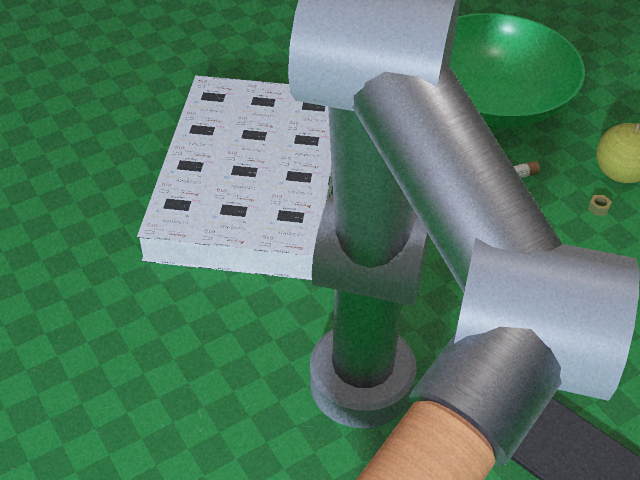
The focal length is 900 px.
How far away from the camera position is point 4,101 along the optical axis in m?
1.026

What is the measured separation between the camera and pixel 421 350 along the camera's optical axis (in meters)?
0.801

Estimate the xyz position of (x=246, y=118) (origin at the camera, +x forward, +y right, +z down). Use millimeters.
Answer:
(958, -78, -129)

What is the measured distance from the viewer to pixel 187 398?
30.09 inches

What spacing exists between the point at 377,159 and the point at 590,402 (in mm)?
378

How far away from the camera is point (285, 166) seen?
909mm

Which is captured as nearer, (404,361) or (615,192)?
(404,361)

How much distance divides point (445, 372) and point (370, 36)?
0.161m

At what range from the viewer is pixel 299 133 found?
3.093 ft

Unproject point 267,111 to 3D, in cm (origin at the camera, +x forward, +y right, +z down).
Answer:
(96.6, -5.6, -13.8)

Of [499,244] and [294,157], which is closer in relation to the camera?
[499,244]

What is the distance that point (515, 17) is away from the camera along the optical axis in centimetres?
106.3

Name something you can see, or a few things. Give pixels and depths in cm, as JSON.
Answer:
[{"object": "nut", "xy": [599, 201], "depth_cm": 92.4}, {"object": "book", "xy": [241, 181], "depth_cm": 89.3}]

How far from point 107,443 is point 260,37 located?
0.573 metres

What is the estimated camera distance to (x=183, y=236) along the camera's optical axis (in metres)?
0.842

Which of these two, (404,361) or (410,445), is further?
(404,361)

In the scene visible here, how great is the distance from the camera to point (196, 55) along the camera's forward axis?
1.089m

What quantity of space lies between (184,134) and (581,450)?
0.497 metres
